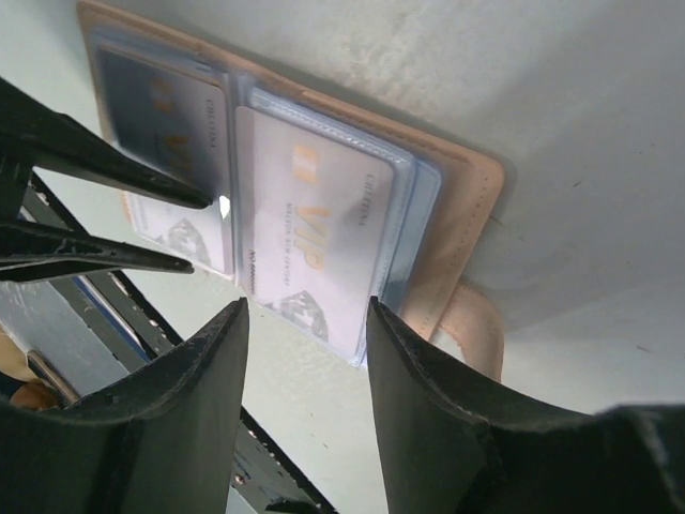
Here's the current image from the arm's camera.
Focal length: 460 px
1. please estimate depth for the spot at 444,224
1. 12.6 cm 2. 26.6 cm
1.
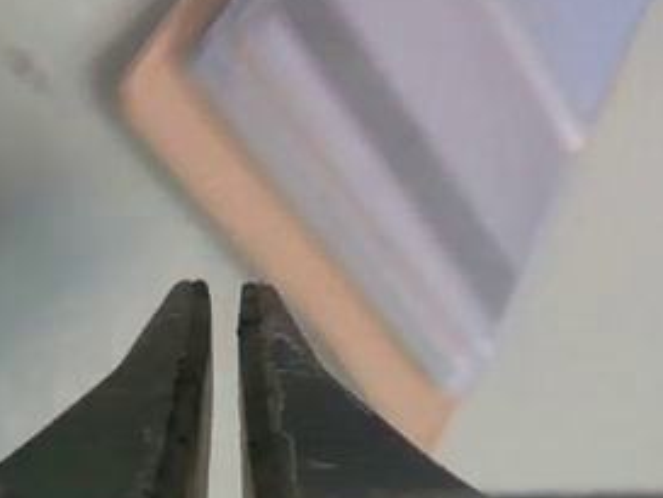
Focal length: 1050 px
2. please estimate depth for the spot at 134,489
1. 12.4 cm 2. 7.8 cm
2.
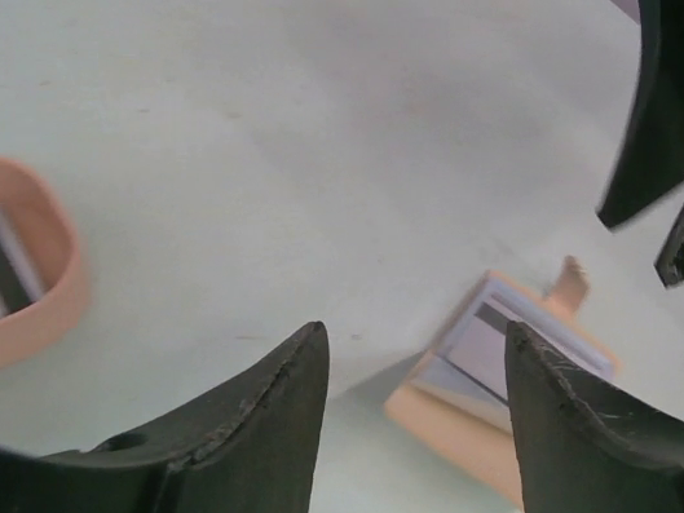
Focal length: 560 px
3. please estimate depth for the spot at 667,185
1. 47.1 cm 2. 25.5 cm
2.
